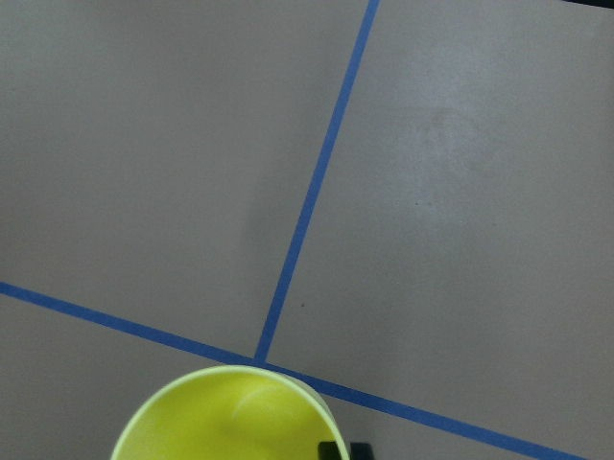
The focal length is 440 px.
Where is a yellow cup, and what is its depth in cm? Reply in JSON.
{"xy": [223, 412], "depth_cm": 20.4}
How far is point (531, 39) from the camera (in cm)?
41.3
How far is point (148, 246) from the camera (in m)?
0.379
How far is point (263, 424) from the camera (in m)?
0.218
